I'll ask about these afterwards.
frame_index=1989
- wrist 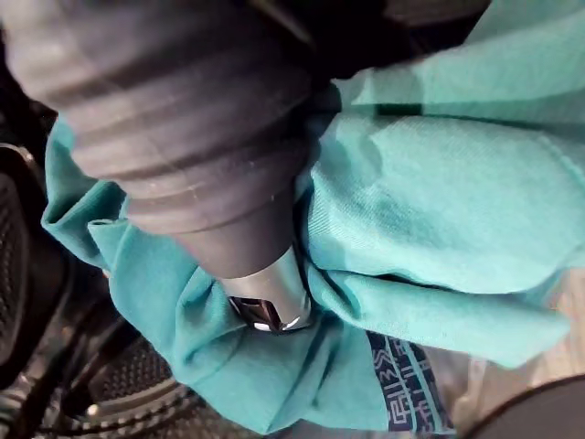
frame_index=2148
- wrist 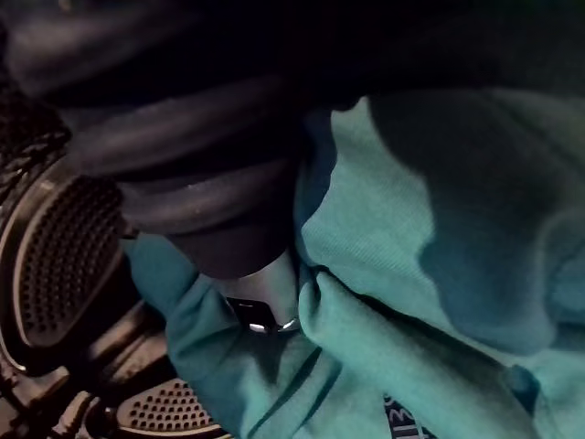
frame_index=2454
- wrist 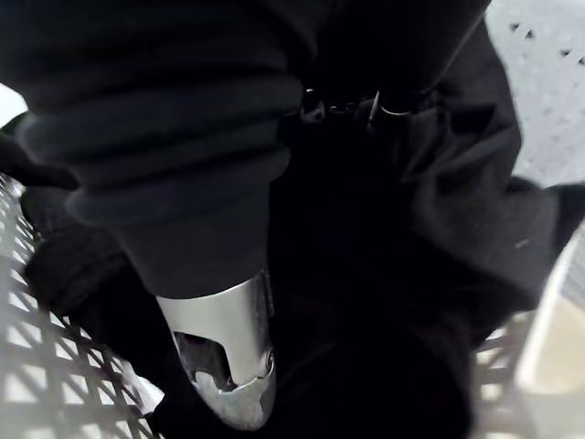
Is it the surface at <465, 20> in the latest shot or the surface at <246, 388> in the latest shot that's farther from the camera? The surface at <246, 388> in the latest shot
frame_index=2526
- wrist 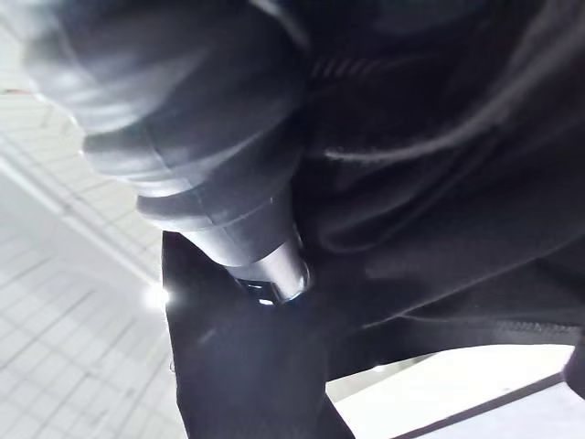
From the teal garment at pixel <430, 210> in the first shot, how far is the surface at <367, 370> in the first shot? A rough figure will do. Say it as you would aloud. Seven centimetres
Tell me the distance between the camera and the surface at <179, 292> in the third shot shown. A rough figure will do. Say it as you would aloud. Six centimetres
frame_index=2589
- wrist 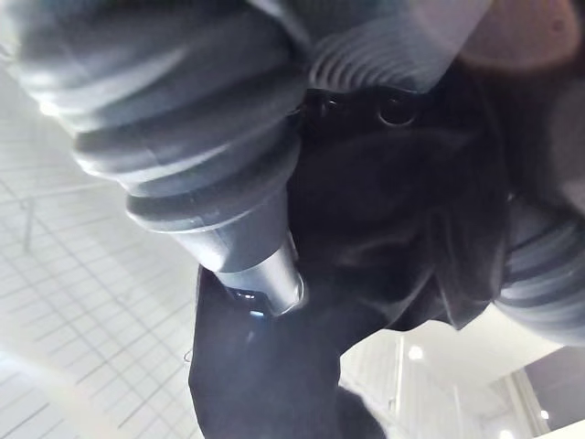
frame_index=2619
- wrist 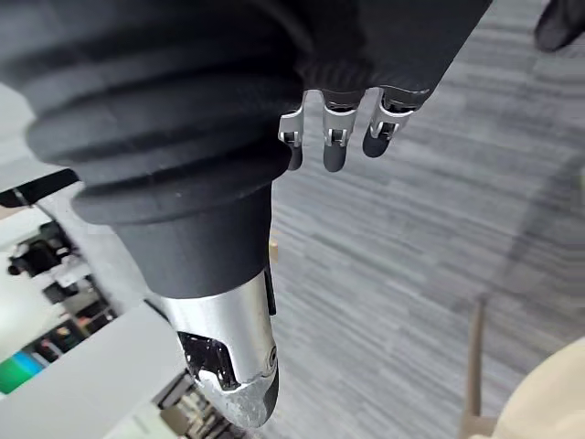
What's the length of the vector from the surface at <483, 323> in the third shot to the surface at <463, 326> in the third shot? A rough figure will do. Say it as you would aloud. One centimetre
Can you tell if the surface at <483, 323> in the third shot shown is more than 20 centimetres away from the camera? No
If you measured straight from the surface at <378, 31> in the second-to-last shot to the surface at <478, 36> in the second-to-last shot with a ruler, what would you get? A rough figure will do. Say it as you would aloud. Three centimetres
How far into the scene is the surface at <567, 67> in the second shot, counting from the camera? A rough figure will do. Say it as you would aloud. Five centimetres
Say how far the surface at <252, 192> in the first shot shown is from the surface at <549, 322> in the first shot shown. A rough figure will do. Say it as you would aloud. Eight centimetres
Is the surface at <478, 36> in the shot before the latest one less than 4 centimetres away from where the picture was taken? No
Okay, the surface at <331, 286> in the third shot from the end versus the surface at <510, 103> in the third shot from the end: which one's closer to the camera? The surface at <510, 103> in the third shot from the end
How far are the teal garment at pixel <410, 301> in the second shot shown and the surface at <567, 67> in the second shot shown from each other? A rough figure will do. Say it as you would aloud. Six centimetres
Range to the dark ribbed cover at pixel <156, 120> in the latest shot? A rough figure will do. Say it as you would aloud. Five centimetres
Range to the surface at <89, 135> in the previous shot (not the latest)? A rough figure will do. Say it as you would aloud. Four centimetres
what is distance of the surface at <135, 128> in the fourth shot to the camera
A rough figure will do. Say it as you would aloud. Five centimetres
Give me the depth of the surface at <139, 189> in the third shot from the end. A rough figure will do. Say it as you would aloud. Six centimetres
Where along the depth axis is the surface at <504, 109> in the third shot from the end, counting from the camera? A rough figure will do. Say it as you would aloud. Seven centimetres
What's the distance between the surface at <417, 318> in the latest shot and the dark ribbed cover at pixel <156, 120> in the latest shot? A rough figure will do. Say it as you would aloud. One hundred centimetres
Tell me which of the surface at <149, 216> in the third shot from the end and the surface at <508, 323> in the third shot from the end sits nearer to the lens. The surface at <149, 216> in the third shot from the end
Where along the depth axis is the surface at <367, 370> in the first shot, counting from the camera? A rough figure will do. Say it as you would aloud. Eleven centimetres
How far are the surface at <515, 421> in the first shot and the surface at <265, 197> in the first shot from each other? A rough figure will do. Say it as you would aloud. Nineteen centimetres
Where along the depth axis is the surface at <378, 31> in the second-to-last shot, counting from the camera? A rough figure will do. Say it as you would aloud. Seven centimetres
